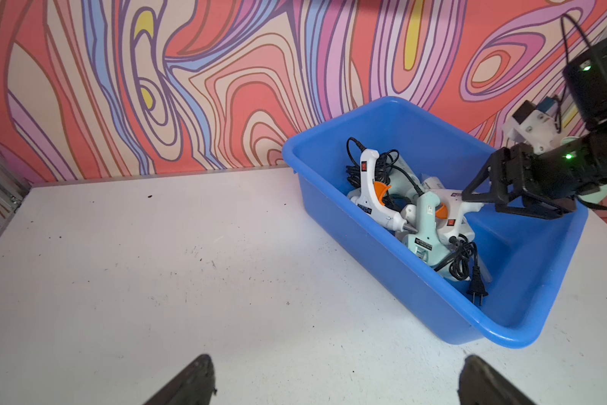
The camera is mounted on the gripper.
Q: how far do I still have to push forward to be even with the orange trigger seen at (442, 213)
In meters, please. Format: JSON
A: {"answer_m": 0.327}
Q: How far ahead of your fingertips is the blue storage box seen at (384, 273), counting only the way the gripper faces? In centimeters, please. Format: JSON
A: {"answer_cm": 24.1}
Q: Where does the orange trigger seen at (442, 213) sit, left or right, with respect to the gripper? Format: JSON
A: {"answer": "right"}
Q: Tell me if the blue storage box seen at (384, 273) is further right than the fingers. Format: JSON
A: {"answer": true}
